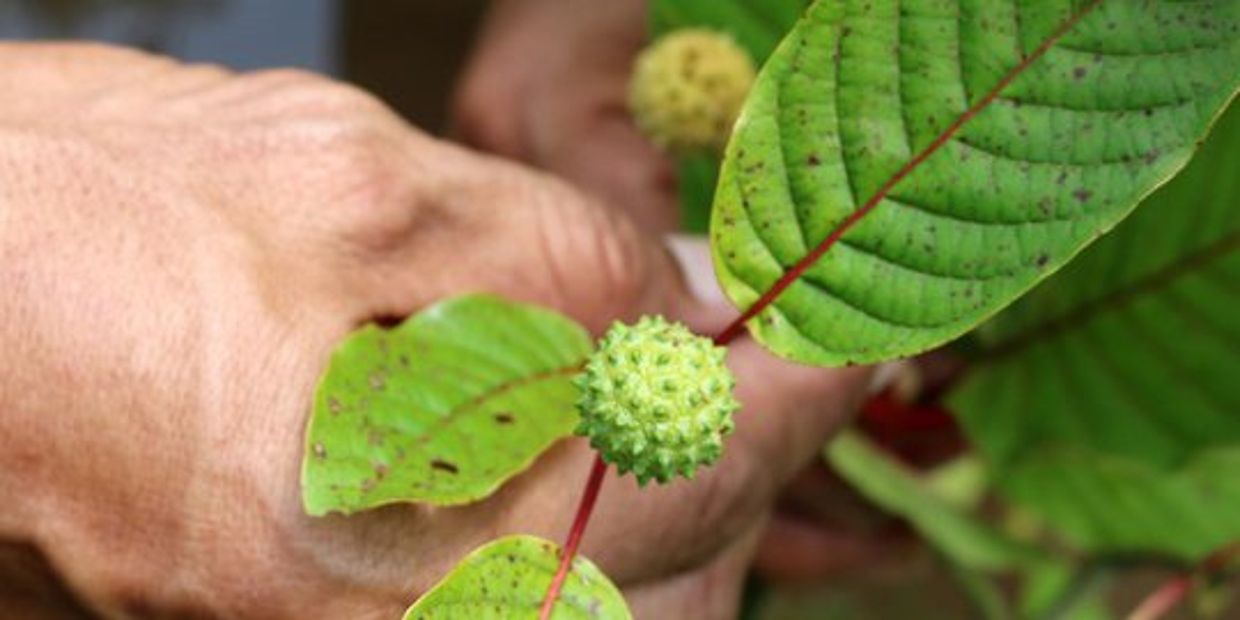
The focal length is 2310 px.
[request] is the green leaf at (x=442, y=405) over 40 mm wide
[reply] No
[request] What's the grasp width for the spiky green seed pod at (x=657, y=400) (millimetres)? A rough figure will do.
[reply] Best guess: 23 mm.
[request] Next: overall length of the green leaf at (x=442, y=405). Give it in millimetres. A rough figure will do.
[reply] 46 mm or so.
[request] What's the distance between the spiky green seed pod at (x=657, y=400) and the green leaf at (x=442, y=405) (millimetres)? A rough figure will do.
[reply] Estimated: 40 mm.
